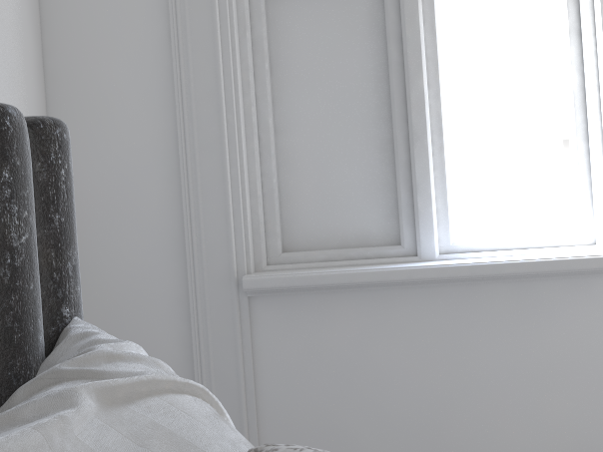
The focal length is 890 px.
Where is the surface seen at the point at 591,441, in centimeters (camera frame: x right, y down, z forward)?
(82, 61, 256)

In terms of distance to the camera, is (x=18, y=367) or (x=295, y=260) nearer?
(x=18, y=367)

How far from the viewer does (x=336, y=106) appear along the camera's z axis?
9.01 feet

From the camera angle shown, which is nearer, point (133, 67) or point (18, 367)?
point (18, 367)

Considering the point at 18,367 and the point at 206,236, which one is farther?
the point at 206,236

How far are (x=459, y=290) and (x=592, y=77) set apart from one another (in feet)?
2.40

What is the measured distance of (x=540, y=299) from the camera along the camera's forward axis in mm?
2564

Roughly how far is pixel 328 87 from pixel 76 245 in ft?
5.10

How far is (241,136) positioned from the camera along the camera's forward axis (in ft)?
8.60

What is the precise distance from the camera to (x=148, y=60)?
263 cm

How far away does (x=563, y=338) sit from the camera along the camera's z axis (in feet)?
8.41

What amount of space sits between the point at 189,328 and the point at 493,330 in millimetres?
891

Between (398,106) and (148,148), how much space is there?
76 cm

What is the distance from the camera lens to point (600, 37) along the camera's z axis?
101 inches

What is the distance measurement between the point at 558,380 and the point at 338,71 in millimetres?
1123

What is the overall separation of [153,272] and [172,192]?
25cm

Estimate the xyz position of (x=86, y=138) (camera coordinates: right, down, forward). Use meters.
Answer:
(-0.65, -0.27, 2.65)

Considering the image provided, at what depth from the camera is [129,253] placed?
2651 mm

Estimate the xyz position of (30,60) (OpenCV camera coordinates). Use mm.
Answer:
(-793, -485, 2555)

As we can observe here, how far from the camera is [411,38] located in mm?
2643

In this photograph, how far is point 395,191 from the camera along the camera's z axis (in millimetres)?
2739
